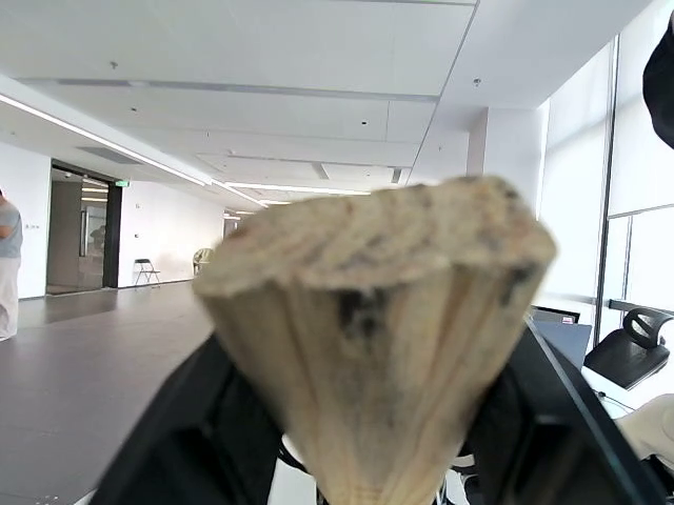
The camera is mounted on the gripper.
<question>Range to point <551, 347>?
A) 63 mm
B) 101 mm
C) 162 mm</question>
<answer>A</answer>
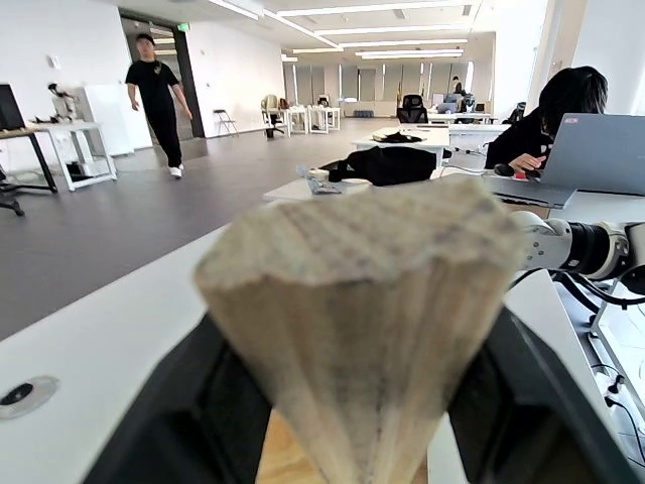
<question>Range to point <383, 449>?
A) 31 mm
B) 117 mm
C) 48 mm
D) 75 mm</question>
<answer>D</answer>
